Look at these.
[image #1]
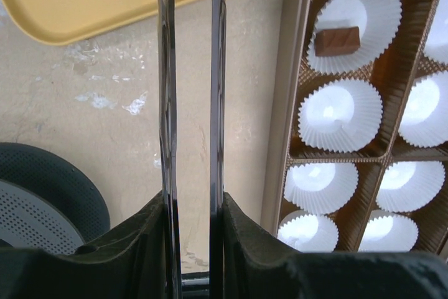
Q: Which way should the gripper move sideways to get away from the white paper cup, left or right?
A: Left
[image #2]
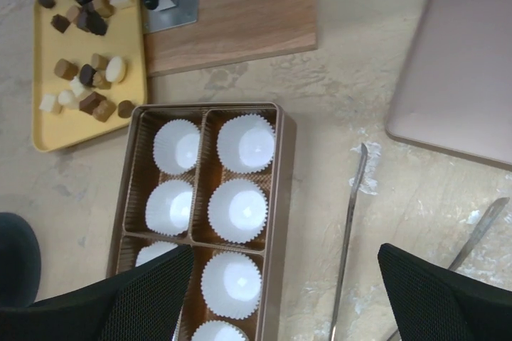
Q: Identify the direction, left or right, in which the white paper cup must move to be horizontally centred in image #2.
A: Right
